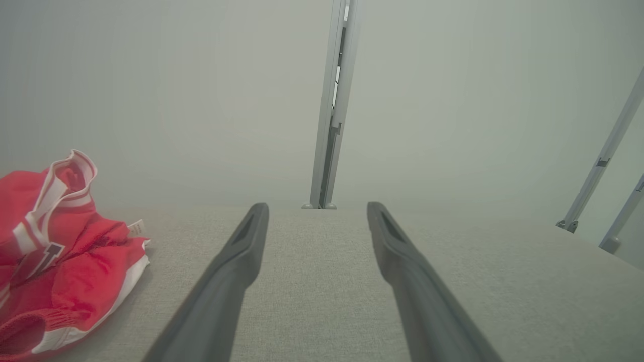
**Give me the direct distance from the surface at <352, 41> to the garment at pixel <75, 271>. In m, please.**
0.685 m.

**If you measured from the camera, would the surface at <569, 118> or the surface at <352, 41> be closer?**
The surface at <352, 41>.

**What's the depth to the garment at pixel <75, 271>, in m?**
0.217 m.

**The surface at <199, 222> — depth, in m?**
0.394 m.

**Quick one: depth of the surface at <131, 307>, in m?**
0.237 m.

